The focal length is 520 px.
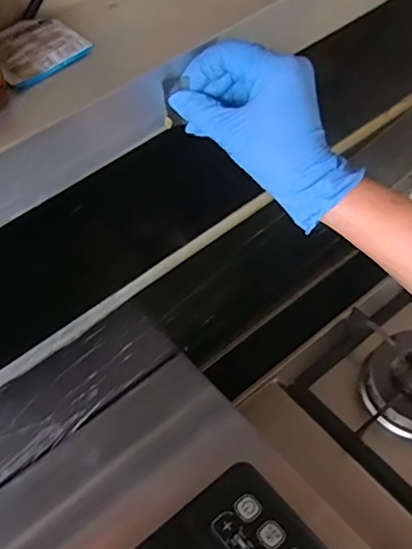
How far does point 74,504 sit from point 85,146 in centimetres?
53.2

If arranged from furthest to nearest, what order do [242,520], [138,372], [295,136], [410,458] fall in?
1. [410,458]
2. [138,372]
3. [242,520]
4. [295,136]

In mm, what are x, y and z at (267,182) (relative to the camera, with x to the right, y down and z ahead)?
(42, -63, 375)

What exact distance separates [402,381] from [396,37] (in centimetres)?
48.4

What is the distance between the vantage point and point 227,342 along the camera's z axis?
2.481ft

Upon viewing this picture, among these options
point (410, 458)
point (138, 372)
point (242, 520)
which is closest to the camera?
point (242, 520)

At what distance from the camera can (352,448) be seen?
690 millimetres

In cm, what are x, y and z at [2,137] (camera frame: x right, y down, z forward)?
(-13.6, -9.1, 34.8)

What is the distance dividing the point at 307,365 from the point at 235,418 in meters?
0.197

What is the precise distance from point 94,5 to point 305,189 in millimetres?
212

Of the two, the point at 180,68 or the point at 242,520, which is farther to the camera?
the point at 242,520

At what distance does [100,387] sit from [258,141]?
0.351m

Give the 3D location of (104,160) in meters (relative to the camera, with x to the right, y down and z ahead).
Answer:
(-0.074, -0.082, 0.383)

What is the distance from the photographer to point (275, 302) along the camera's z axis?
2.475 ft

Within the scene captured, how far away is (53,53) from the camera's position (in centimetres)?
36.7

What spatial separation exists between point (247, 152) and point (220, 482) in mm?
330

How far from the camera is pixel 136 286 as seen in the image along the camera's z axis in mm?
505

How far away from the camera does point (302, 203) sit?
37.0 cm

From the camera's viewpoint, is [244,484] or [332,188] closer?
[332,188]

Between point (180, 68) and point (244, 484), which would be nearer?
point (180, 68)

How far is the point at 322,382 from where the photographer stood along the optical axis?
2.659 ft

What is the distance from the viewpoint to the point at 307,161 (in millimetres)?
359

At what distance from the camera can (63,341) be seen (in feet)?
1.559
